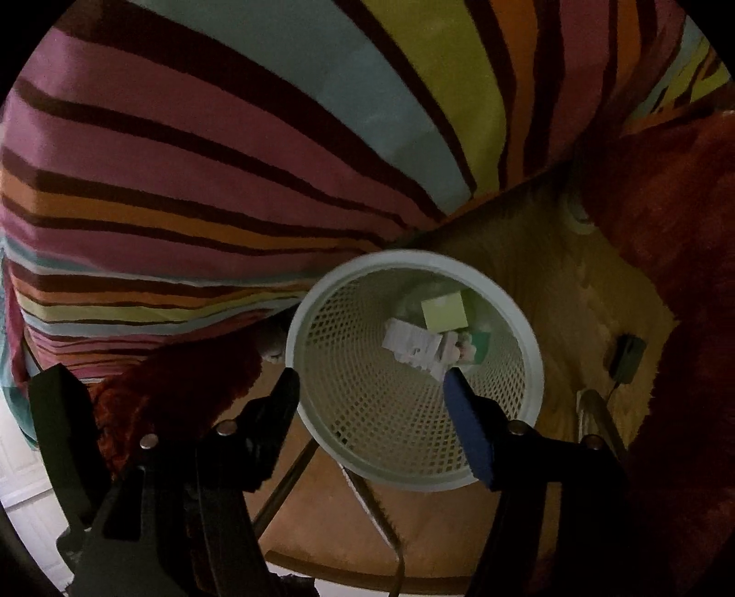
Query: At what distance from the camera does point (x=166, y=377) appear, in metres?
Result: 0.278
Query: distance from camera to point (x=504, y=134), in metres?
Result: 0.135
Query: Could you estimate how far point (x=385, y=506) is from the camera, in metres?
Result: 0.543
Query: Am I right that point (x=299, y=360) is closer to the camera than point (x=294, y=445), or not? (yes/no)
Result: yes
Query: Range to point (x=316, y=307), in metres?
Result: 0.270
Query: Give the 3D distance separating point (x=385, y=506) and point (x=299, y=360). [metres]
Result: 0.511
